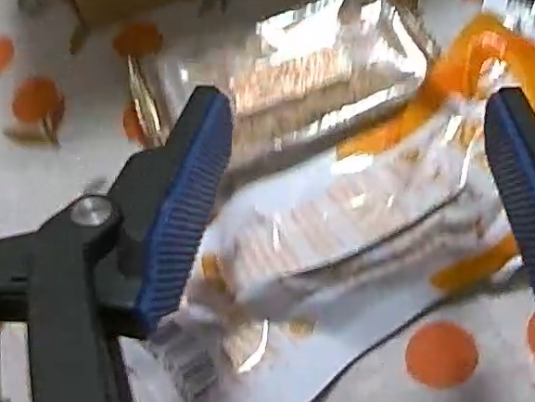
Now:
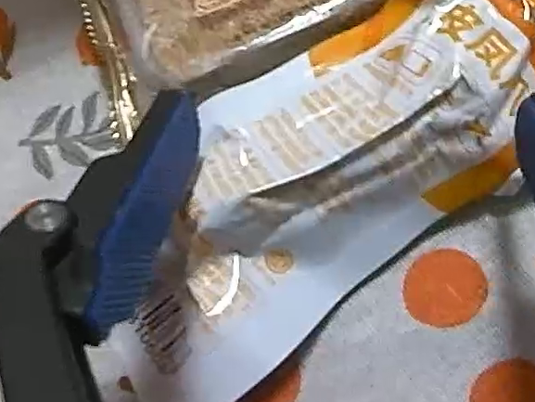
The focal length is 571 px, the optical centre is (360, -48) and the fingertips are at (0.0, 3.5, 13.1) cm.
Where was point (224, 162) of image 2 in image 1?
[259, 244]
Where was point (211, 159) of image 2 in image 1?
[248, 241]
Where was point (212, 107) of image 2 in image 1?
[250, 194]
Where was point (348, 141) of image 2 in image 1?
[366, 233]
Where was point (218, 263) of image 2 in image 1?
[250, 327]
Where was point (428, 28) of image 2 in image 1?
[442, 139]
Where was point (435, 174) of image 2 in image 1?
[440, 261]
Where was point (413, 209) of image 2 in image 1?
[418, 289]
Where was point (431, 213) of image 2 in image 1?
[434, 293]
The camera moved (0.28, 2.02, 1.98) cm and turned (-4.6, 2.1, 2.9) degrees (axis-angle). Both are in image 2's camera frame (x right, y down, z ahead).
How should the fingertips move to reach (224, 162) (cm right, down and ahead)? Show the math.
Match in image 1: (259, 244)
Lens distortion: too large to triangulate
Depth by eye ≈ 12.0 cm
Right of the camera ≈ -3.1 cm
Down from the camera ≈ 4.7 cm
From the fingertips = (right, down, depth) - fingertips = (-3.1, 4.7, 12.0) - (0.0, 3.5, 13.1) = (-3.1, 1.2, -1.1) cm
Between the fingers? maybe
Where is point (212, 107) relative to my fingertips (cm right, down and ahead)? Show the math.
Match in image 1: (250, 194)
Lens distortion: too large to triangulate
Depth by eye ≈ 13.6 cm
Right of the camera ≈ -3.7 cm
Down from the camera ≈ 3.9 cm
From the fingertips = (right, down, depth) - fingertips = (-3.7, 3.9, 13.6) - (0.0, 3.5, 13.1) = (-3.7, 0.4, 0.5) cm
Between the fingers? maybe
